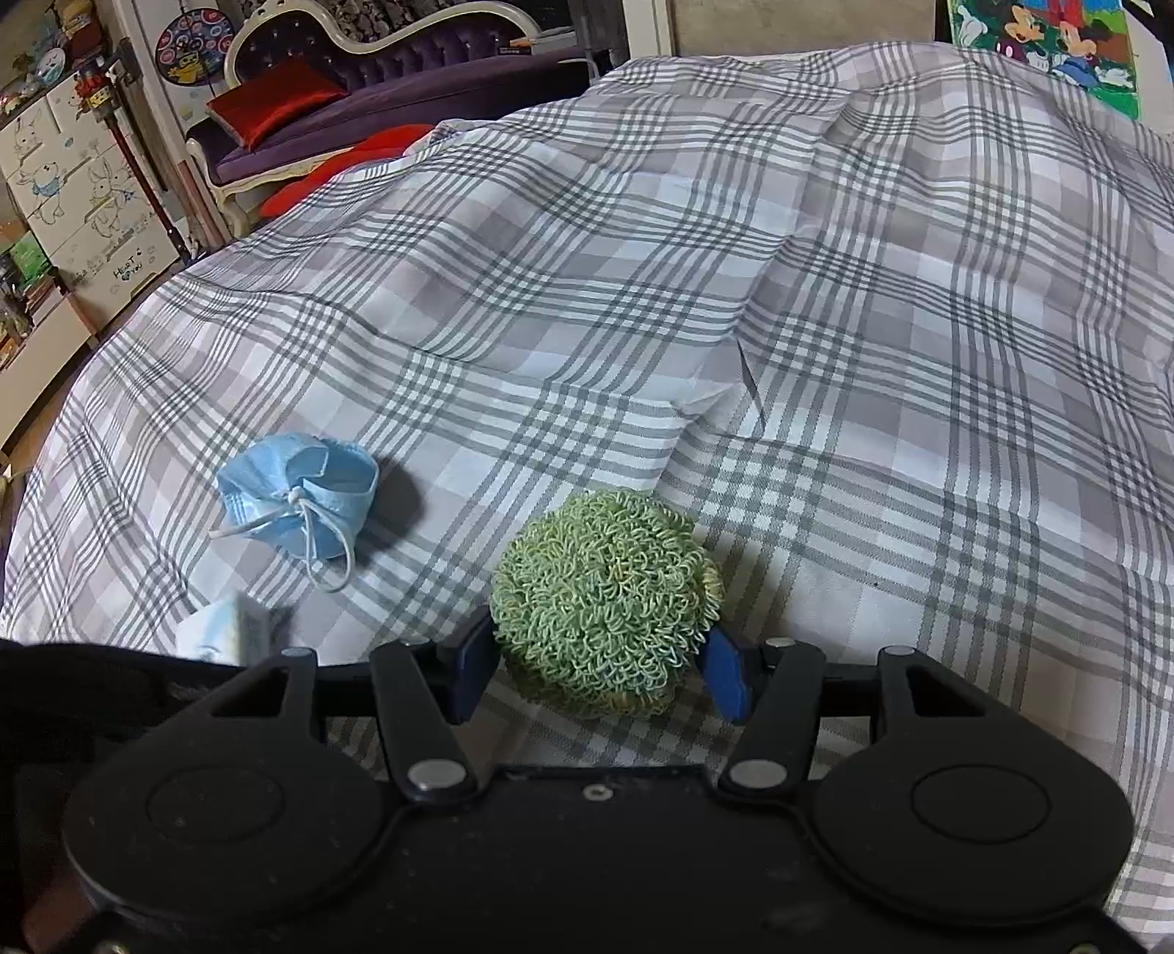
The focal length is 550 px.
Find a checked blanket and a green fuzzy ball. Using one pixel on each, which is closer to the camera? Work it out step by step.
Checked blanket: pixel (858, 306), depth ≈ 26.2 cm
Green fuzzy ball: pixel (605, 601), depth ≈ 11.3 cm
Comparison: 11.3 < 26.2
Answer: green fuzzy ball
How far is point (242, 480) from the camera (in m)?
0.197
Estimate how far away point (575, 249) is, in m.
0.334
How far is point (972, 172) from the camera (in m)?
0.254
